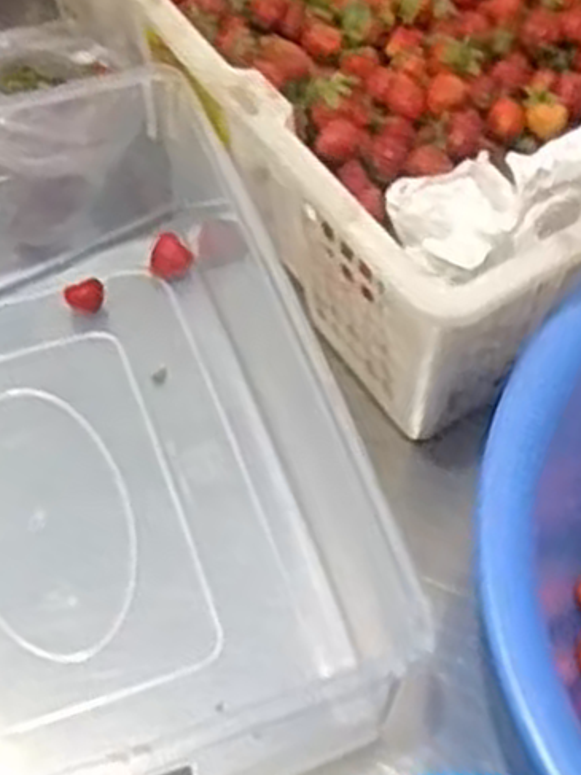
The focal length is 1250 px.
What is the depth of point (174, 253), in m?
0.73
